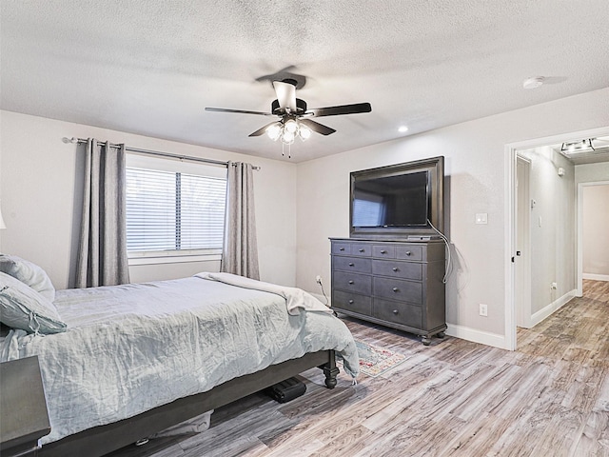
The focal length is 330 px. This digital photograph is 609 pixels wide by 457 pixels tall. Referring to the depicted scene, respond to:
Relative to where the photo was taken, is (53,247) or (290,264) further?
(290,264)

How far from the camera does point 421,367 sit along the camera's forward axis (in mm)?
2936

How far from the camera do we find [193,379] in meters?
1.84

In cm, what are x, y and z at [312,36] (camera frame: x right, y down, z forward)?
(5, -116, 202)

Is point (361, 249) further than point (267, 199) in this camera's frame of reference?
No

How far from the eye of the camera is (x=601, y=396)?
240cm

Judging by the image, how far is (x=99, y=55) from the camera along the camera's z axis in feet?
7.34

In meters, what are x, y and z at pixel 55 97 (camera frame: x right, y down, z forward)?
(-2.18, -1.15, 2.93)

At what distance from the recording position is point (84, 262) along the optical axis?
350 cm

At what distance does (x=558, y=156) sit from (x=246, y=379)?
17.8 feet

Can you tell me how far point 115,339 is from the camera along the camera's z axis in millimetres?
1679

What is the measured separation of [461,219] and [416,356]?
1.56 metres

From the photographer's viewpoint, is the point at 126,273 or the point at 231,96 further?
the point at 126,273

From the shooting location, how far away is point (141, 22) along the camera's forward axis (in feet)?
6.19

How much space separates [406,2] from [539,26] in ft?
2.74

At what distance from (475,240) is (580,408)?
1703mm

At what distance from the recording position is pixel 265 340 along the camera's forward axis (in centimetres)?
218

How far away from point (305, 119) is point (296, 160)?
2781 millimetres

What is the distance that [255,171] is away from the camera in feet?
17.0

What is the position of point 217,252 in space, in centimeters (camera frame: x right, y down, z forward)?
(-125, 35, 479)

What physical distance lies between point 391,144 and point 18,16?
12.1 ft

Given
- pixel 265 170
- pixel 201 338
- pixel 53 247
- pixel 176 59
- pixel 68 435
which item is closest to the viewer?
pixel 68 435

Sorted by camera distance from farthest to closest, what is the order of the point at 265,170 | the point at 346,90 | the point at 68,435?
the point at 265,170, the point at 346,90, the point at 68,435
